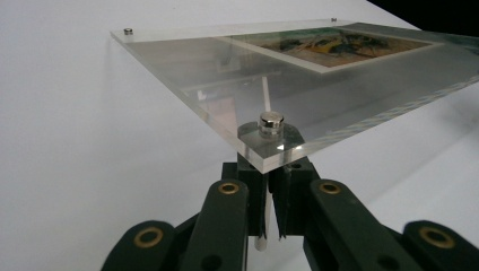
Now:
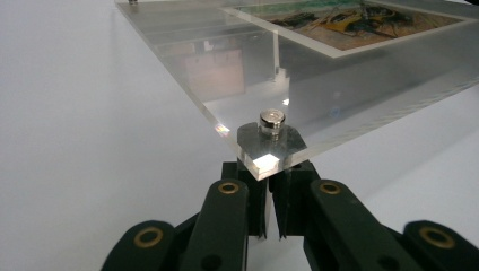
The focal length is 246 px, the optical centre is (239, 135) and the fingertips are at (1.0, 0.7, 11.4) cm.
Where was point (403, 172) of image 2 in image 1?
[377, 192]
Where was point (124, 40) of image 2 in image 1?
[119, 66]
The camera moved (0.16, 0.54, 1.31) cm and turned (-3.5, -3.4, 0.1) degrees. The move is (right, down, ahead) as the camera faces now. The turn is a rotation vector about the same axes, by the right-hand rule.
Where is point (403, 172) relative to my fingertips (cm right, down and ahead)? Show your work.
In image 1: (377, 192)
Lens distortion: small
With the camera's turn undone = (377, 192) rotated by (3.5, 3.4, -0.1) degrees = (395, 178)
Parallax in x = 395 - 403 = -8 px, too small to triangulate
Depth ≈ 15.7 cm
Right of the camera = (x - centre x) · depth / focal length = (403 - 239) · 15.7 / 246 = 10.5 cm
Down from the camera = (y - centre y) · depth / focal length = (172 - 135) · 15.7 / 246 = 2.4 cm
Offset = (right, down, depth) - fingertips = (10.5, 2.4, 15.7) - (1.0, 0.7, 11.4) = (9.5, 1.7, 4.3) cm
If I closed now, would that point be between the fingertips? no
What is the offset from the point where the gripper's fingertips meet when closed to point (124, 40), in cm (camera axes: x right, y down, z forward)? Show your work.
In image 1: (119, 66)
Lens distortion: small, but the parallax is too slight for a reliable depth
Depth ≈ 20.3 cm
Right of the camera ≈ -9.6 cm
Down from the camera ≈ -8.0 cm
Offset = (right, down, depth) - fingertips = (-9.6, -8.0, 20.3) - (1.0, 0.7, 11.4) = (-10.6, -8.7, 8.9) cm
If I closed now, would that point be between the fingertips? no
